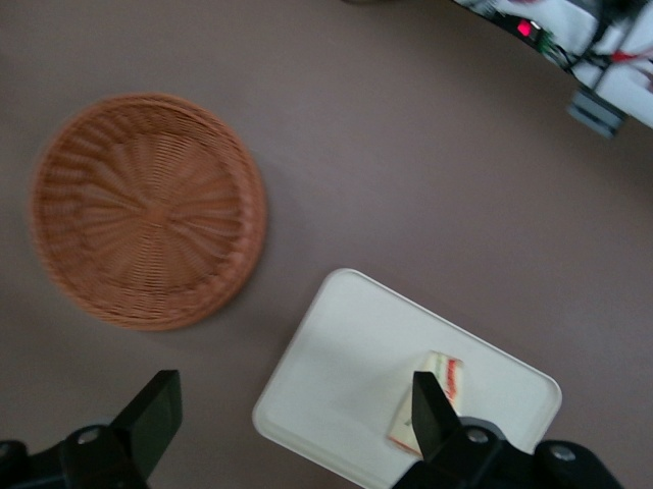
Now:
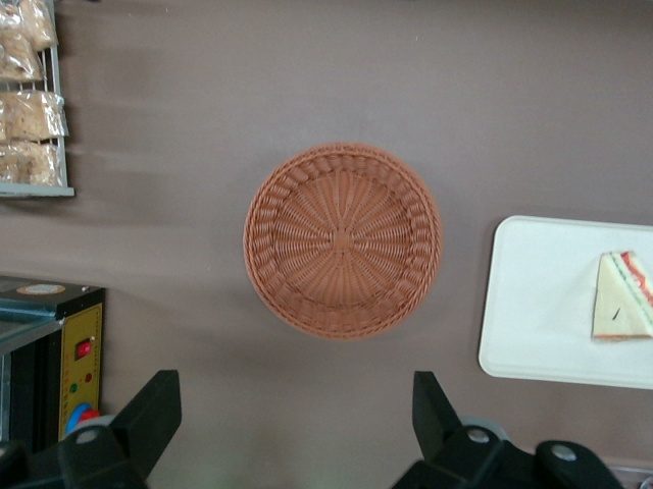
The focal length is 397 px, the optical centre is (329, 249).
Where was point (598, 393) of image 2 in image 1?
out of view
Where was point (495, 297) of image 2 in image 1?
[301, 349]
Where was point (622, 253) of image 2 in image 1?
[451, 359]
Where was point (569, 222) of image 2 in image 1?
[411, 302]
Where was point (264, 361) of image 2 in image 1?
[16, 310]
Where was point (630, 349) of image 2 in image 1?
hidden
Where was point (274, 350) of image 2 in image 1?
[33, 304]
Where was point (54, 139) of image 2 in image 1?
out of view
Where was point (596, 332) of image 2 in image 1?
[391, 433]
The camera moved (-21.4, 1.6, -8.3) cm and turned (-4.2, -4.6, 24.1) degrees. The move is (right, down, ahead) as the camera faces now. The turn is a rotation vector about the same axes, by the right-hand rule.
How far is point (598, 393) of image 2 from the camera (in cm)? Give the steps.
Match in image 1: out of view, so can't triangulate
Depth ≈ 65.7 cm
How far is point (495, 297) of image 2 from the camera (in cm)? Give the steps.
Match in image 1: (301, 349)
Lens distortion: small
Without the rotation = (301, 349) rotated by (4.2, 4.6, -24.1) degrees = (369, 316)
Parallax in x = 369 - 495 = -126 px
Pixels from centre = 369 - 329 = 40 px
Depth = (focal length × move right - pixels from centre × move ahead) / parallax = (397 × (-21.4) - 40 × (-8.3)) / (-126) = (-8495.8 - (-332)) / (-126) = -8163.8 / (-126) = 64.8 cm
